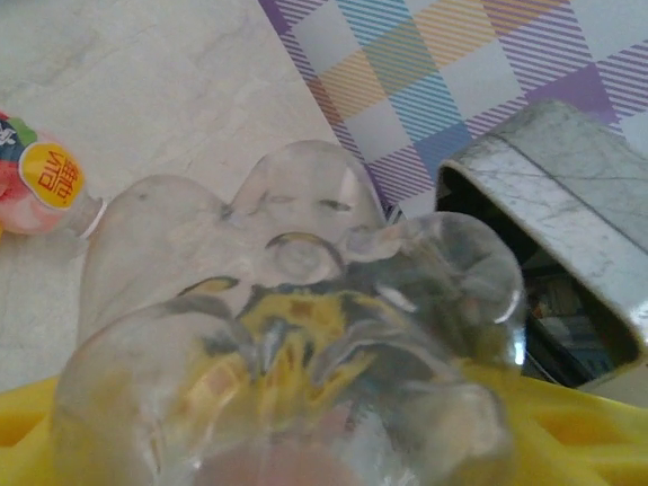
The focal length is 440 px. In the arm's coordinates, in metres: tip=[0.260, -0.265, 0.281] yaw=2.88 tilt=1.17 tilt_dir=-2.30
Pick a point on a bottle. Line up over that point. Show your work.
Bottle: pixel (2, 170)
Where the gripper would land: (284, 384)
Error right in the image ≈ -0.030 m
Error up in the image ≈ 0.134 m
Image right, in the arm's axes = (cos(yaw), sin(yaw)) = (cos(2.88), sin(2.88)) = (-0.966, 0.259)
Image up, in the arm's axes = (-sin(yaw), cos(yaw)) = (-0.259, -0.966)
Move = error right · image right + error up · image up = -0.030 · (-0.966, 0.259) + 0.134 · (-0.259, -0.966) = (-0.006, -0.137) m
Goal = tip + move = (0.260, -0.265) + (-0.006, -0.137) = (0.254, -0.402) m
Distance to move = √((-0.006)² + (-0.137)²) = 0.137 m
Lined up to begin with (within 0.02 m)? 0.137 ≥ 0.02, so no
